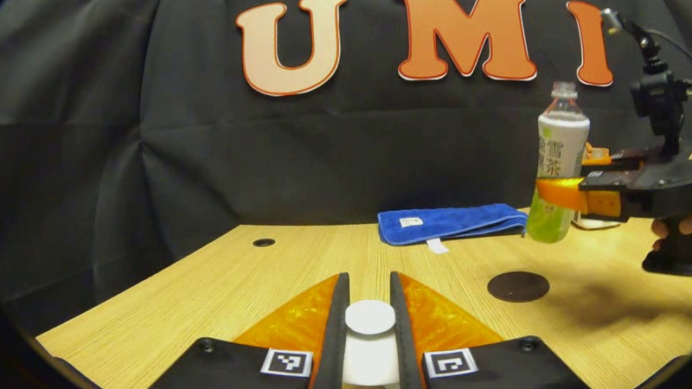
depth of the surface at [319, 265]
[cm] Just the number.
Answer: 53.7
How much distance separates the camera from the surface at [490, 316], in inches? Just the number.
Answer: 11.8
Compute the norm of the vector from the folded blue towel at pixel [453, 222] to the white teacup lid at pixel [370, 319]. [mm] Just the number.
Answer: 554
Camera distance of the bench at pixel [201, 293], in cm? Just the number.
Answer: 40.3
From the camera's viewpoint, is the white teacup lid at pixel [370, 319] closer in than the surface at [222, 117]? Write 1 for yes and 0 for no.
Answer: 1
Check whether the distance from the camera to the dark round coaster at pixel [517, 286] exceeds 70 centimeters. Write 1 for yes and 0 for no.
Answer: 0
